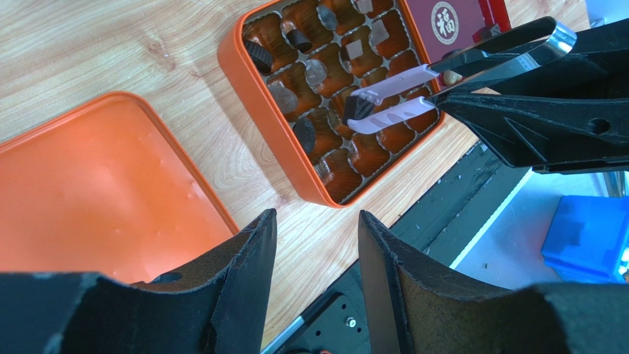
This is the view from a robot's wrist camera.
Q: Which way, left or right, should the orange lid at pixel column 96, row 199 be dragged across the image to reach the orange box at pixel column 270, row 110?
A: Right
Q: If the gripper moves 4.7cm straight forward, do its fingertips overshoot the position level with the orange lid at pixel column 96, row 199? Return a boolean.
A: False
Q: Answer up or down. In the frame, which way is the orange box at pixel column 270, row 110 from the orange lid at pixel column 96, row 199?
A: Up
